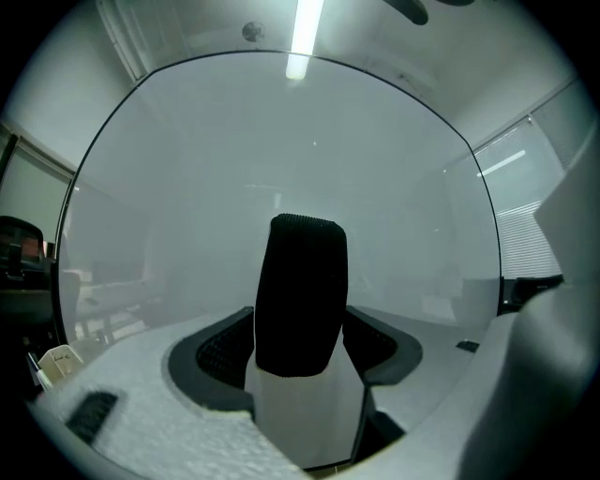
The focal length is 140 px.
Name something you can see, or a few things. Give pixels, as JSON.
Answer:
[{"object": "whiteboard", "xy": [280, 141]}, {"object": "eraser", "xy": [300, 291]}]

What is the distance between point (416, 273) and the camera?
0.125 m
